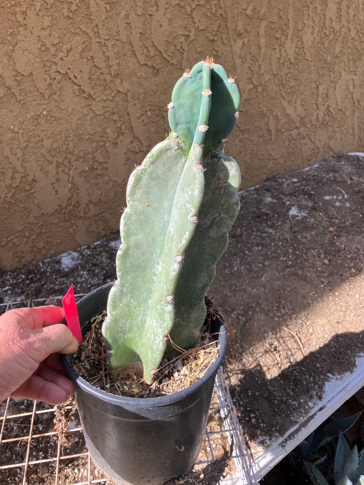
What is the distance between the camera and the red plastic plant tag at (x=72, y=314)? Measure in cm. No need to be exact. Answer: around 52 cm
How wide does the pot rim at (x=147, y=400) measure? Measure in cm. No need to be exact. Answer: around 14 cm
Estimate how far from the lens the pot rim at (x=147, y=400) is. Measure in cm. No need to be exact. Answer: around 47 cm
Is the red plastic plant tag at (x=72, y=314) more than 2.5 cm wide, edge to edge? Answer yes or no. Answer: no
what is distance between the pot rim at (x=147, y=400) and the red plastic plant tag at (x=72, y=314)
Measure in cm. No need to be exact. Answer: around 12 cm
